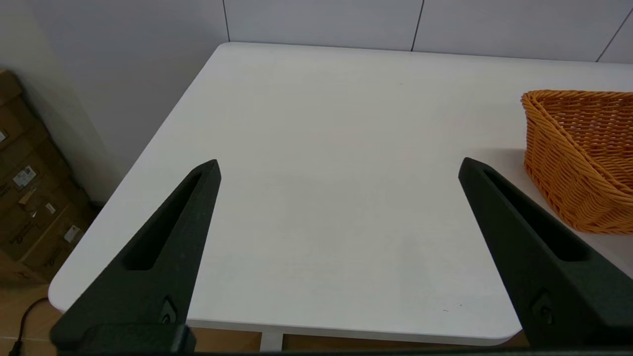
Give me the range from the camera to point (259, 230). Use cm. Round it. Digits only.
34
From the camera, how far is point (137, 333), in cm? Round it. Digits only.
6
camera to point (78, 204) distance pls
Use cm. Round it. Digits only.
115
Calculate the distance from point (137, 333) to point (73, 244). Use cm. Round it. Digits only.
142
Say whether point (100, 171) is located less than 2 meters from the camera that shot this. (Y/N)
Y.
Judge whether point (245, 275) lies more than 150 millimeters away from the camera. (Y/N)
Y.
